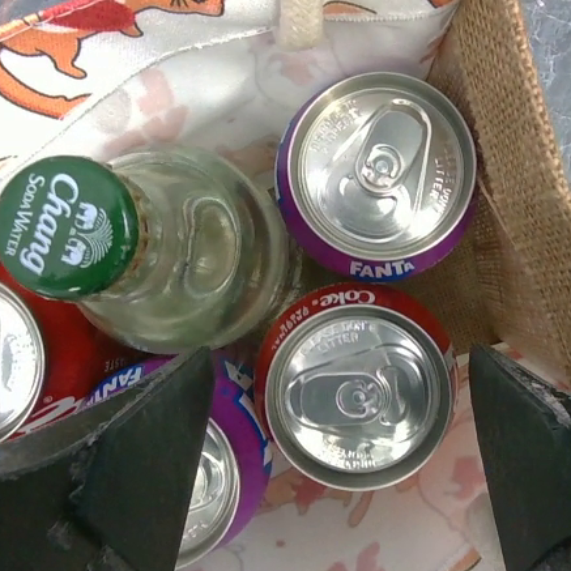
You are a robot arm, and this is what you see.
- L/R of the green-capped bottle located at x=169, y=247 w.r.t. gripper: left
- left or right from the jaws to the purple can located at x=378, y=160: right
- fingers to the purple can located at x=378, y=160 forward along the tool axis (meters): 0.04
- the green-capped bottle located at x=169, y=247 observed depth (meters): 0.11
